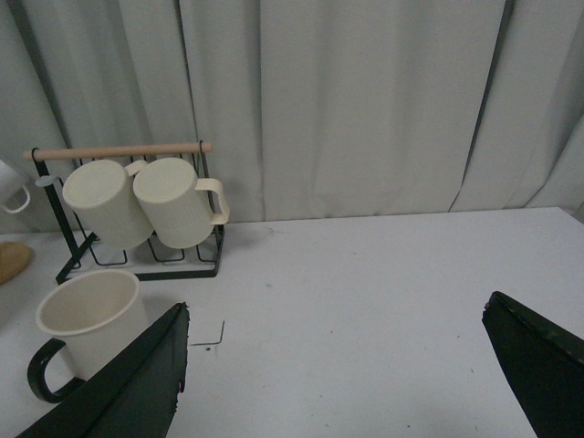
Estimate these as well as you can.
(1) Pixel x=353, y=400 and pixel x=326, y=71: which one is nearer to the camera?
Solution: Pixel x=353, y=400.
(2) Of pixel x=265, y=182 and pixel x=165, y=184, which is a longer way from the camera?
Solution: Pixel x=265, y=182.
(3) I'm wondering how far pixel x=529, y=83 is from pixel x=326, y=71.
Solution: 28.7 cm.
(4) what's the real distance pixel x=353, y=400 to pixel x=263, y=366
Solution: 10.0 cm.
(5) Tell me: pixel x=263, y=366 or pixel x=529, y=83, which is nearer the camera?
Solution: Pixel x=263, y=366.
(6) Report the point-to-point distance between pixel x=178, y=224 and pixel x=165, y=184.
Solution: 5.3 cm.
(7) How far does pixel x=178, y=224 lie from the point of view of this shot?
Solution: 44.9 cm.
